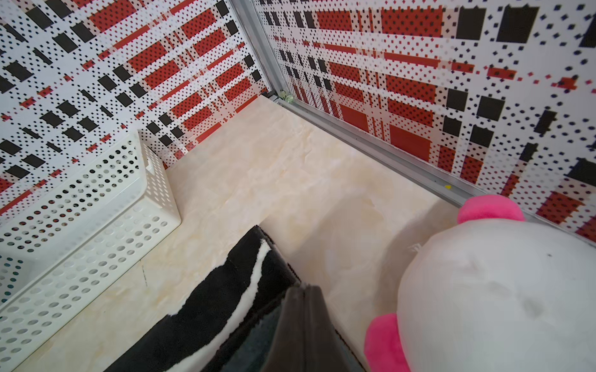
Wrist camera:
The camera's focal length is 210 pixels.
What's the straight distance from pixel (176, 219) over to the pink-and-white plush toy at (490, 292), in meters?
About 0.384 meters.

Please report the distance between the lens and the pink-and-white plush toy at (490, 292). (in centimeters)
About 11.2 centimeters.

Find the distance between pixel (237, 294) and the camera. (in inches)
About 9.5 inches.

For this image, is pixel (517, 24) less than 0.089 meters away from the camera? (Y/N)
N.

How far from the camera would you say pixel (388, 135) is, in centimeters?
About 35.7 centimeters.

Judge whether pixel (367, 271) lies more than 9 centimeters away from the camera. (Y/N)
Y.

